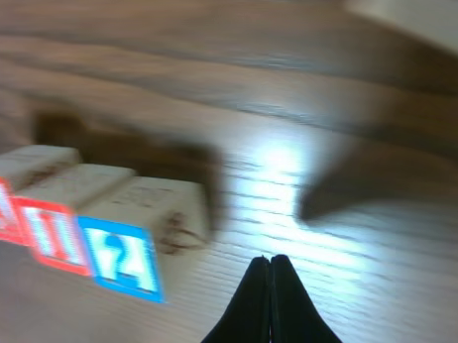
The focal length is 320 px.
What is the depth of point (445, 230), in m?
0.090
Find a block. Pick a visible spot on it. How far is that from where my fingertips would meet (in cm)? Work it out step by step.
Where the fingertips would meet: pixel (265, 281), depth ~ 9.5 cm
Block: pixel (144, 227), depth ~ 9.3 cm
Forward = object depth - fingertip depth = 9.3 - 9.5 = -0.2 cm
Right of the fingertips ~ -3.5 cm
Down from the fingertips ~ -1.6 cm
Total distance = sqrt(forward**2 + right**2 + down**2) = sqrt((-0.2)**2 + (-3.5)**2 + (-1.6)**2) = 3.9 cm
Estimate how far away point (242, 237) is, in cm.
12.0
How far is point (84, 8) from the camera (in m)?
0.108
